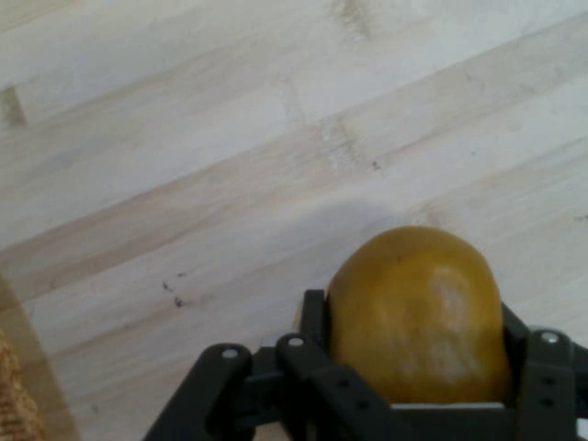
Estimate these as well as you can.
What's the range from the camera to the surface at (185, 409)? Give it in inches.

Depth: 4.3 in.

Say the depth of the surface at (319, 143). Give it in inches.

The depth is 9.0 in.

depth of the surface at (381, 108)
Give it in inches.

It's roughly 9.1 in from the lens.

Camera-to-surface at (243, 256) range? Give it in inches.

It's about 8.7 in away.

